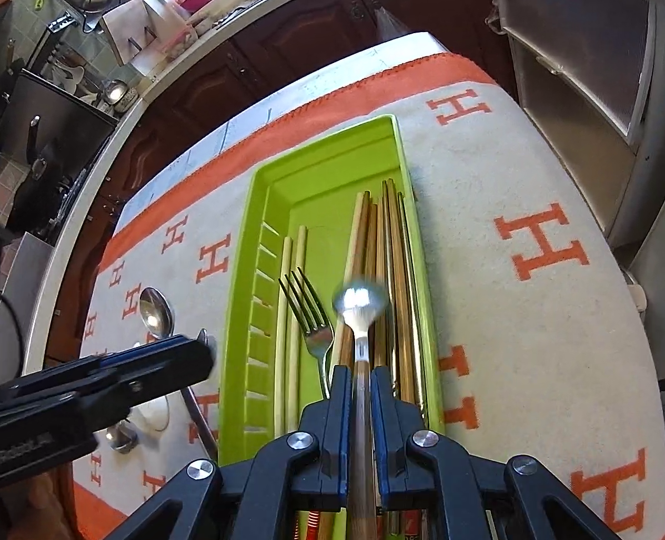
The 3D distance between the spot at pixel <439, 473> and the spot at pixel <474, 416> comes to 92 mm.
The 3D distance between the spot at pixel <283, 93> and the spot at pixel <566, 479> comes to 519 mm.
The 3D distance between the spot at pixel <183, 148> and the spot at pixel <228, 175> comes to 770 mm.
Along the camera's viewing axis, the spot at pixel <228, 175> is 365 mm out.
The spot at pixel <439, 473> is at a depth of 60 mm.
